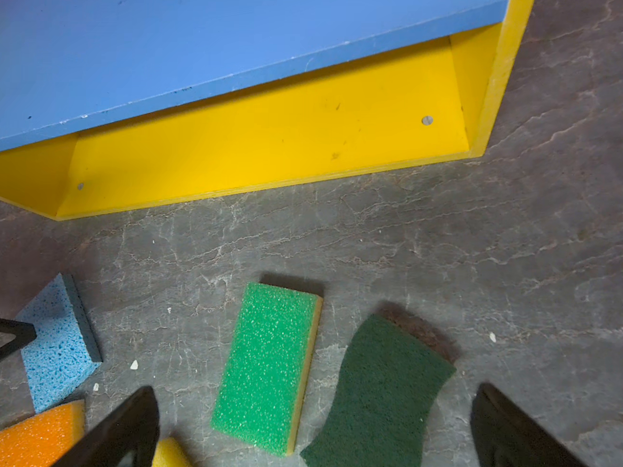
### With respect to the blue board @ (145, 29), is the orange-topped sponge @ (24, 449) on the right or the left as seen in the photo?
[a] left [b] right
a

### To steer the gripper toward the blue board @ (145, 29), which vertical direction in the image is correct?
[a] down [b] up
b

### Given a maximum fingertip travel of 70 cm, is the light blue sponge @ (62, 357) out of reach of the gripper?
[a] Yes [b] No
b

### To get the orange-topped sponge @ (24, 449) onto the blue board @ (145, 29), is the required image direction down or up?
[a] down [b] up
b

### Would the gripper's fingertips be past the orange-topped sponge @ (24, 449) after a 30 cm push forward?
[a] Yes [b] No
a

